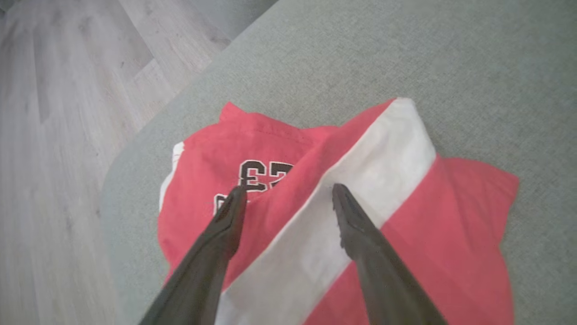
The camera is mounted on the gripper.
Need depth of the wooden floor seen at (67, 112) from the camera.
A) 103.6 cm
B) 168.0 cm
A) 103.6 cm
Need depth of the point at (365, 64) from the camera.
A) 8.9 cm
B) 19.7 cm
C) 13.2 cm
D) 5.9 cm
B) 19.7 cm
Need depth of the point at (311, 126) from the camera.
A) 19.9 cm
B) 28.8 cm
A) 19.9 cm
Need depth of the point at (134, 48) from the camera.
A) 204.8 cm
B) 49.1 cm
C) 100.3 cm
C) 100.3 cm
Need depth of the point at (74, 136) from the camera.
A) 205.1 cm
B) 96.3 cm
B) 96.3 cm
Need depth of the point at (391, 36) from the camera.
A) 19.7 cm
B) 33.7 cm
A) 19.7 cm
